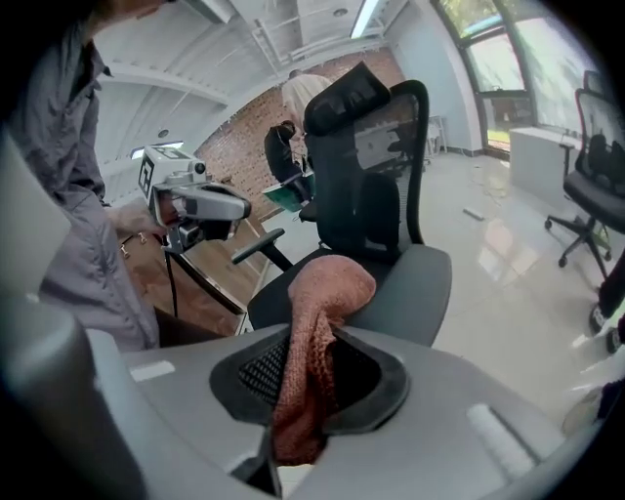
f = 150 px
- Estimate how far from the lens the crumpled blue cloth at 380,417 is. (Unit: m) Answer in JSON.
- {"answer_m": null}
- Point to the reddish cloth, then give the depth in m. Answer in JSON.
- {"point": [327, 288], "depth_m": 0.098}
